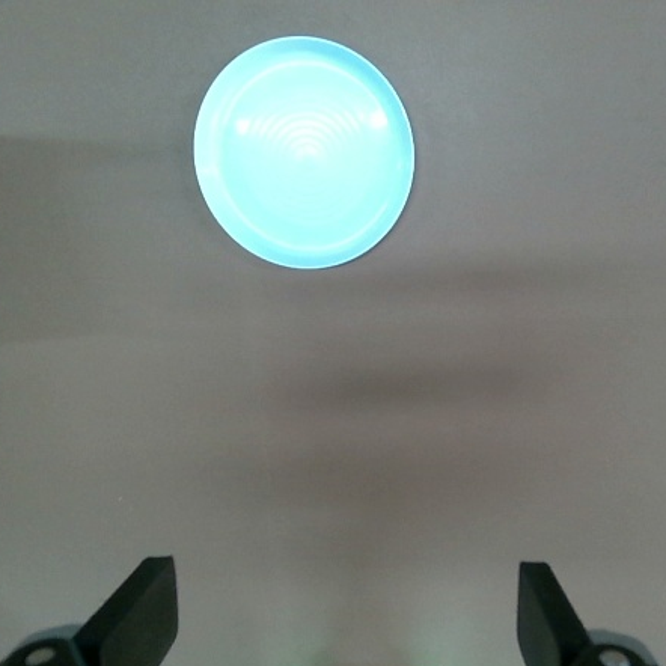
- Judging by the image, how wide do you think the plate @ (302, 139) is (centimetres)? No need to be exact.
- 19 centimetres
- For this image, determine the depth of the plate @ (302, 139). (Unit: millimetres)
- 501 millimetres
